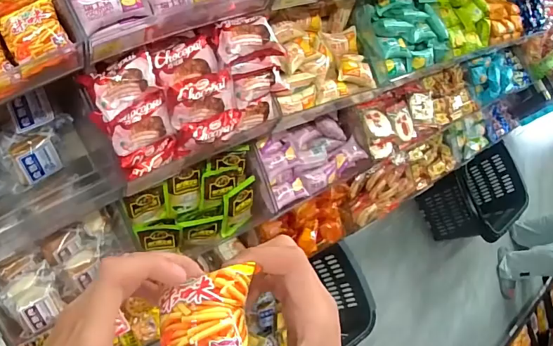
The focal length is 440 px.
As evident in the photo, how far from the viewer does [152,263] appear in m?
0.233

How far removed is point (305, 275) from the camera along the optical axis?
27.4cm

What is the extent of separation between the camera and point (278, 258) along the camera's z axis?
0.275m

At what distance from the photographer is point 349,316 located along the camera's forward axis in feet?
4.929

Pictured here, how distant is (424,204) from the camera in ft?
7.407

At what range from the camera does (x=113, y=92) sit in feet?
1.819

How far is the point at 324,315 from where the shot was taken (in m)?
0.270
